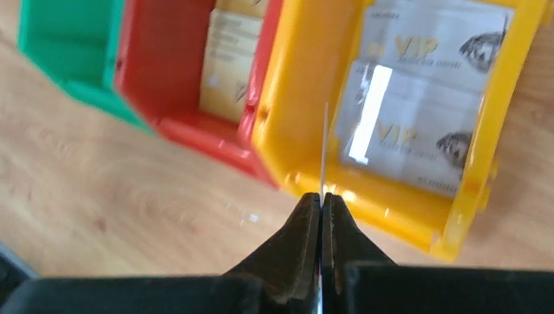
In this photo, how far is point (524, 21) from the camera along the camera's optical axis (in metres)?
0.154

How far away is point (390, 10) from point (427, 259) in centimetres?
16.3

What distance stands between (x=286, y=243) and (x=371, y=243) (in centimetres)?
2.0

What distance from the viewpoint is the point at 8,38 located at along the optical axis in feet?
1.655

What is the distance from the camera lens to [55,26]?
35.7 cm

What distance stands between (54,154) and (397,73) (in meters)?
0.392

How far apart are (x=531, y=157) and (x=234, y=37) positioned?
22.1cm

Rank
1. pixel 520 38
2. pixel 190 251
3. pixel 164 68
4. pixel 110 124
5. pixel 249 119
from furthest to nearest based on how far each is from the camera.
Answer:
pixel 110 124, pixel 190 251, pixel 164 68, pixel 249 119, pixel 520 38

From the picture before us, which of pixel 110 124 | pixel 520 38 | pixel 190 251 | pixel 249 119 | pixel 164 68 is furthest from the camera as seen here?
pixel 110 124

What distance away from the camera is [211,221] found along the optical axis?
36.2 cm

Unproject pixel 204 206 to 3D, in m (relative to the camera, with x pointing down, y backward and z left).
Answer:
(0.043, -0.364, 0.061)

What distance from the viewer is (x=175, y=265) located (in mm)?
392

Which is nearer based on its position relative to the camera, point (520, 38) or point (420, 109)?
point (520, 38)

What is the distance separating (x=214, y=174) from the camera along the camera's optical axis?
0.355 meters

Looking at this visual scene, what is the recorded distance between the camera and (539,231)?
0.223 meters

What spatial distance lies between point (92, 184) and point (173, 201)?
0.382 ft

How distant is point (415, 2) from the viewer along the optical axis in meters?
0.244

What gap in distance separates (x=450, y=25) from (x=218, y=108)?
183 millimetres

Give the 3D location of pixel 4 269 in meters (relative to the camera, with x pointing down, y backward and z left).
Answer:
(0.139, -0.539, 0.334)

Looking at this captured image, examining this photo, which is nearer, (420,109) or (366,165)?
(420,109)

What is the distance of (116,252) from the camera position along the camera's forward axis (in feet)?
1.430

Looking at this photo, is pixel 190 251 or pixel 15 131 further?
pixel 15 131

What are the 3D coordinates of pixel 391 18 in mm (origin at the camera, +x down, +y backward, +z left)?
(-88, -253, -73)
